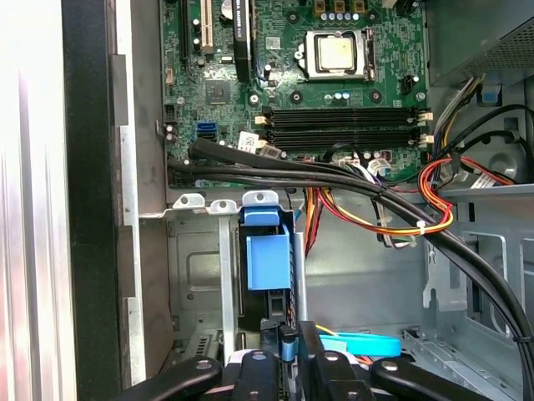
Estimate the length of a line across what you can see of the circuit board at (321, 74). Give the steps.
Physical size ~ 24.5 cm
Endpoints: (164, 81), (425, 71)
Apparent size = sqrt((425 - 164)**2 + (81 - 71)**2) = 261 px
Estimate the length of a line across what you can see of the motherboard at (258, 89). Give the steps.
Physical size ~ 24.5 cm
Endpoints: (163, 89), (425, 89)
Apparent size = 425 - 163 = 262 px
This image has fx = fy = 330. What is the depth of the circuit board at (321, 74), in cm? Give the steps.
Distance = focal length * physical size / apparent size = 330 * 24.5 / 261 = 31.0 cm
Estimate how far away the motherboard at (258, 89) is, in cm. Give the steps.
Distance = focal length * physical size / apparent size = 330 * 24.5 / 262 = 30.9 cm
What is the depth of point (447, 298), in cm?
26.8
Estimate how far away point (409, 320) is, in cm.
32.5
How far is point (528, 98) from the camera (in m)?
0.324
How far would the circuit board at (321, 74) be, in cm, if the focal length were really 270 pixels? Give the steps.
Distance = focal length * physical size / apparent size = 270 * 24.5 / 261 = 25.3 cm
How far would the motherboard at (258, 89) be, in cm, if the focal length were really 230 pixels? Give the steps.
Distance = focal length * physical size / apparent size = 230 * 24.5 / 262 = 21.5 cm
